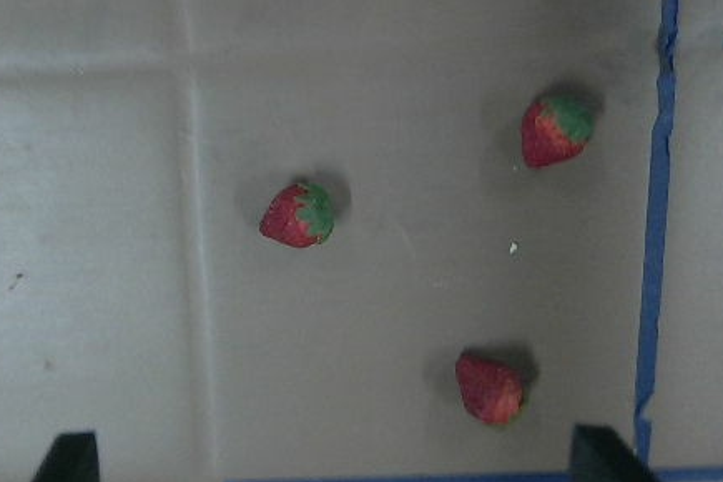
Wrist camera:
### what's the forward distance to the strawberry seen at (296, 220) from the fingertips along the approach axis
about 20.9cm

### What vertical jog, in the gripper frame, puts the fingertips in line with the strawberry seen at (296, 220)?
up by 1.3cm

